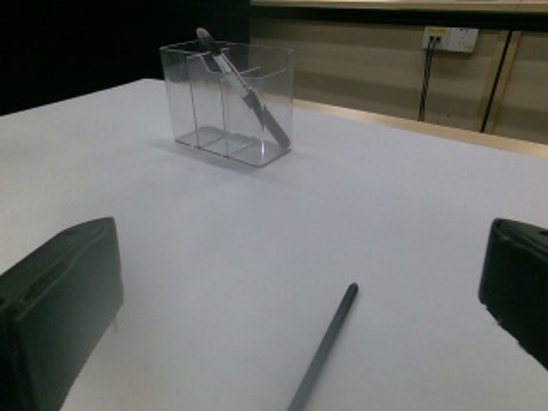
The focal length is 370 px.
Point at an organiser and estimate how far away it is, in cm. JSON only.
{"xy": [226, 101], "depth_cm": 34.3}
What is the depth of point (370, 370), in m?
0.17
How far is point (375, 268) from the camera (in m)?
0.23
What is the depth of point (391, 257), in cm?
24.3
